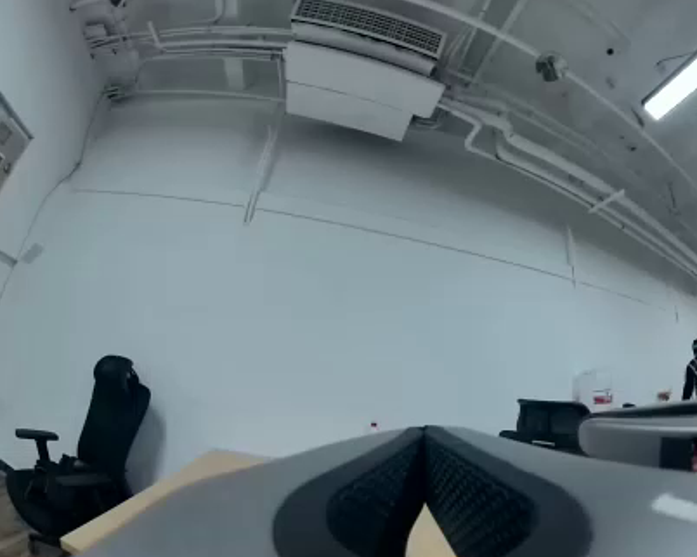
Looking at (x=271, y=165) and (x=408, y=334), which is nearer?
(x=408, y=334)

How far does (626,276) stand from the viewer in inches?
76.87

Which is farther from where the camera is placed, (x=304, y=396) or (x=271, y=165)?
(x=271, y=165)

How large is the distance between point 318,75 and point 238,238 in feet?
3.76

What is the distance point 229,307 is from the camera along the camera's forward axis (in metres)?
1.51

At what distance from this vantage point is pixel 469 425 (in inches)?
52.32

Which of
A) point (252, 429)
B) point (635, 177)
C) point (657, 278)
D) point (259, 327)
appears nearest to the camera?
point (252, 429)

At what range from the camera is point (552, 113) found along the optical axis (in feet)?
6.13

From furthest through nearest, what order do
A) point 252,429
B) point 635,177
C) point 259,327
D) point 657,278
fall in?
1. point 657,278
2. point 635,177
3. point 259,327
4. point 252,429

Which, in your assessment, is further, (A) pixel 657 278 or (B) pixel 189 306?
(A) pixel 657 278

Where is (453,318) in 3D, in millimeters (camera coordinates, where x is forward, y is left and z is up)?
(1586, -670, -258)

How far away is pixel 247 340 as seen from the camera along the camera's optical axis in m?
1.45

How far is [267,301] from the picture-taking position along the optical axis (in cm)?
153.9

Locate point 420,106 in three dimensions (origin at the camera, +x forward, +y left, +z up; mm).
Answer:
(1589, -421, 1182)

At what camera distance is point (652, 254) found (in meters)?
2.21

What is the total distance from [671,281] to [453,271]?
13.726ft

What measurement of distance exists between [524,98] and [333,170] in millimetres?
1920

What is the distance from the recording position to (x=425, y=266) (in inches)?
67.35

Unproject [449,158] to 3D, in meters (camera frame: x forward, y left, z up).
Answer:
(2.157, -0.860, 1.111)

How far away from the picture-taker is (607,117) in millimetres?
1691

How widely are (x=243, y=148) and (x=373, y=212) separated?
3.618 feet

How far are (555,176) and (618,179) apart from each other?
3.845 ft

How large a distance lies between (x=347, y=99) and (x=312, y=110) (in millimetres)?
274
